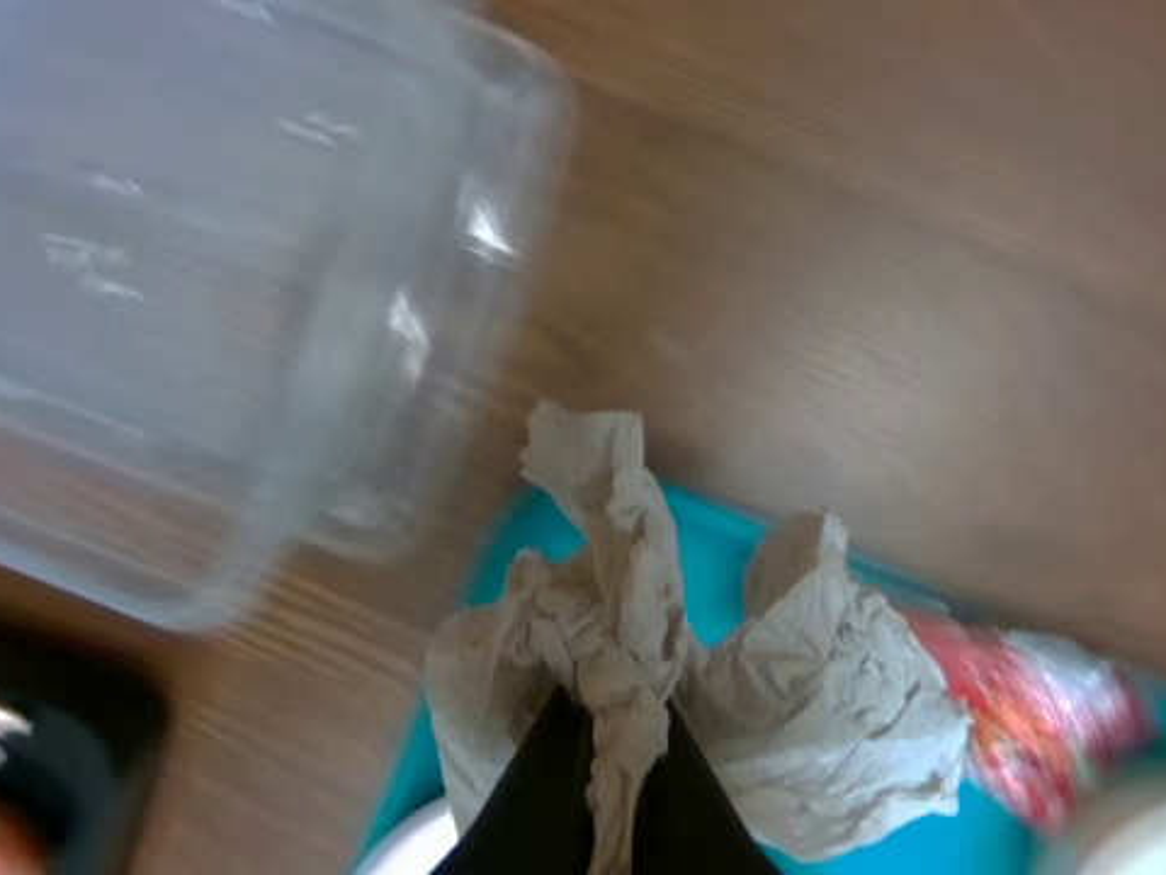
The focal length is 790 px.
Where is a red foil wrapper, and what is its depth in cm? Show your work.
Position in the image: (1060, 713)
Opposite edges: (946, 619), (1100, 777)
Size in pixels = √((1100 - 946)² + (777 - 619)²) = 221 px
Physical size ≈ 7.7 cm
Distance from the camera = focal length × physical size / size in pixels = 790 × 7.7 / 221 = 27.5 cm
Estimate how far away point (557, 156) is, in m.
0.281
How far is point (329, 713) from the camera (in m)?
0.306
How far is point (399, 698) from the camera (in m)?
0.304
